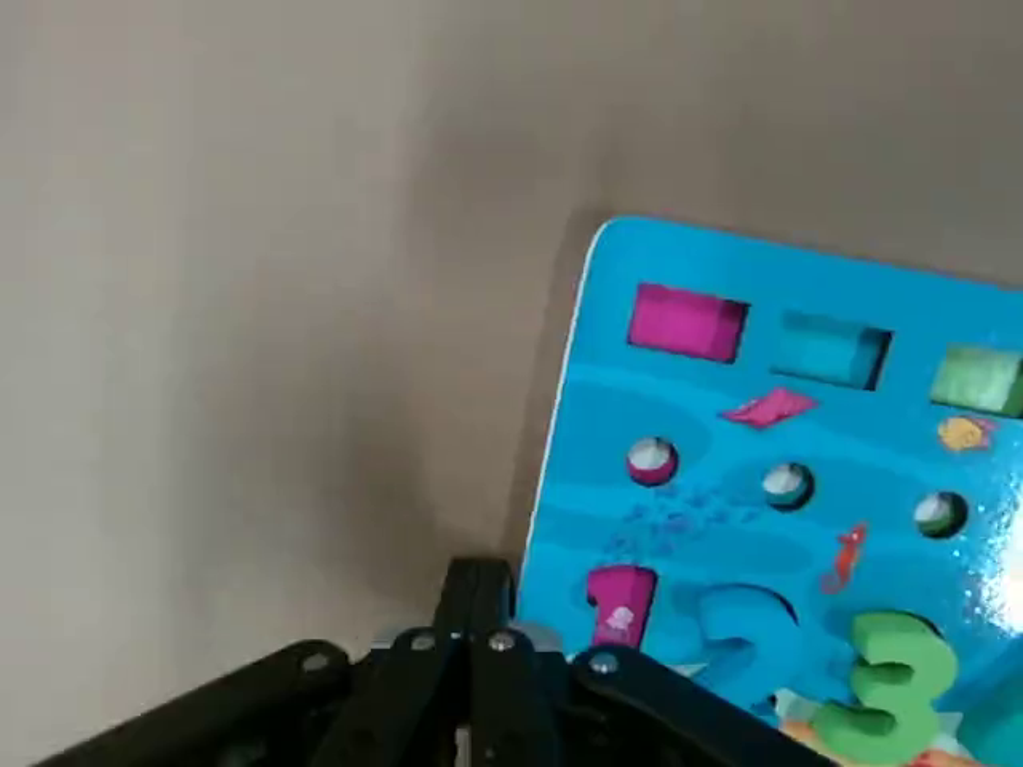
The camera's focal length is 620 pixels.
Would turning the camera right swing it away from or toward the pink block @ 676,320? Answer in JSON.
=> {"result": "toward"}
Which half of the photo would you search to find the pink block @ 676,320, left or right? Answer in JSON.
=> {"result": "right"}
